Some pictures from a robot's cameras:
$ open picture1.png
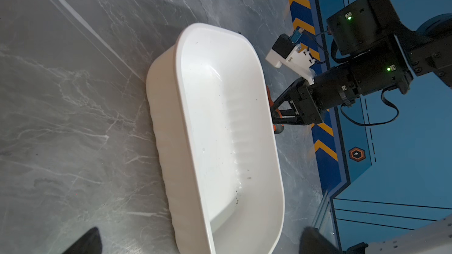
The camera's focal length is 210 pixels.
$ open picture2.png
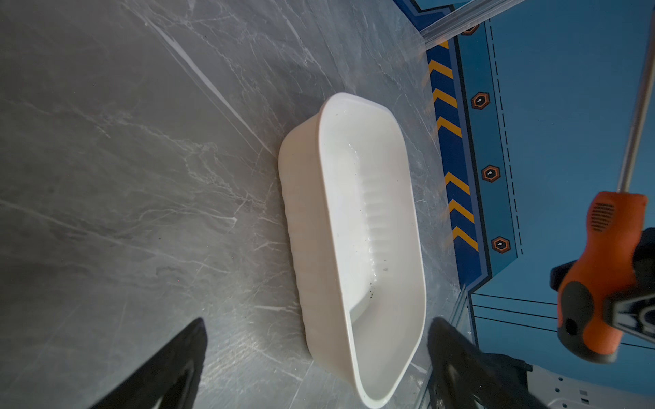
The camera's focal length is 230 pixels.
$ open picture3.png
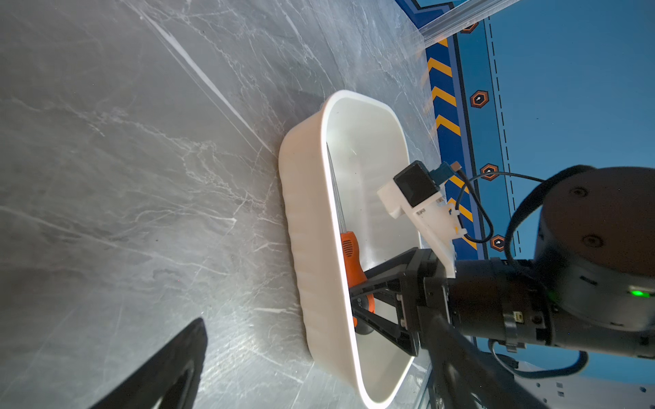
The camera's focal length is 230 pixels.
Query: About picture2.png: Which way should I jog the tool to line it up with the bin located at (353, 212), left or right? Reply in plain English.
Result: That's right.
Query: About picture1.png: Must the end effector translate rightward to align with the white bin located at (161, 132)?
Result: No
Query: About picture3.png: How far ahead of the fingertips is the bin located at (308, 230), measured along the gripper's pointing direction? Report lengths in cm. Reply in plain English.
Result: Something like 9.0 centimetres.
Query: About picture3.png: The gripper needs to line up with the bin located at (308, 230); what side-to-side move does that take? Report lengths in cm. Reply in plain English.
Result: Just about 0.8 centimetres left.
